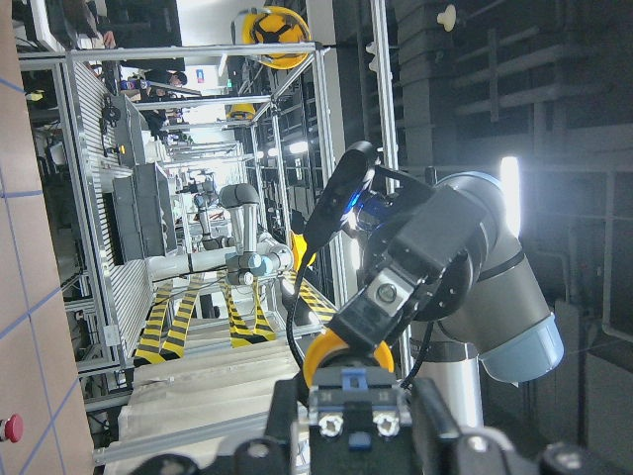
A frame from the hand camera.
**Question:** What's the distance from my viewpoint to the point at (46, 258)?
A: 0.535 metres
B: 1.035 metres
C: 2.003 metres
D: 0.277 metres
**Answer:** B

**Question:** What depth would a depth sensor at the camera report for the point at (410, 257)?
A: 0.509 metres
B: 0.280 metres
**Answer:** B

**Question:** For this photo, is the point at (156, 183) or the point at (511, 450) closer to the camera?
A: the point at (156, 183)
B: the point at (511, 450)
**Answer:** B

